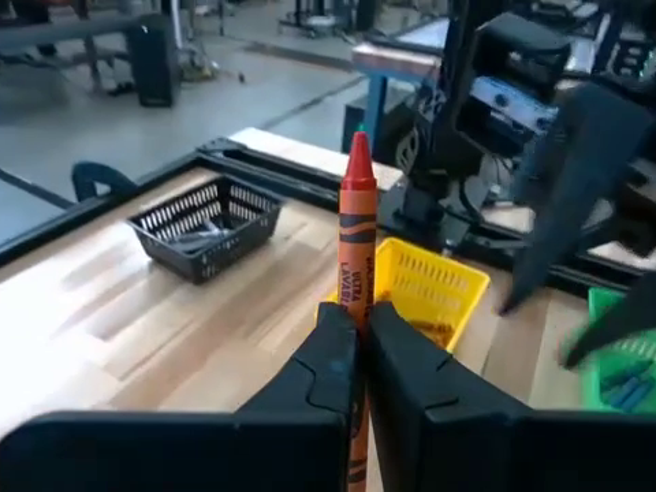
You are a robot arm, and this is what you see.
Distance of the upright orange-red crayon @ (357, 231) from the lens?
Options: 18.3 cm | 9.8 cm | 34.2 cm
9.8 cm
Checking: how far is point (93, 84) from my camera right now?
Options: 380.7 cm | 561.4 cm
380.7 cm
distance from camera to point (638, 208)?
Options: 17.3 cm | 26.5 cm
17.3 cm
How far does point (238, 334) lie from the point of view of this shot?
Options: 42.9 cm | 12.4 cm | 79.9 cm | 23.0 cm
42.9 cm
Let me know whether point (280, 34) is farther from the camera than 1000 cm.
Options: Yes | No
No
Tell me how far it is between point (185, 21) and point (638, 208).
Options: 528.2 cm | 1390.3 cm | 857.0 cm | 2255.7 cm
528.2 cm
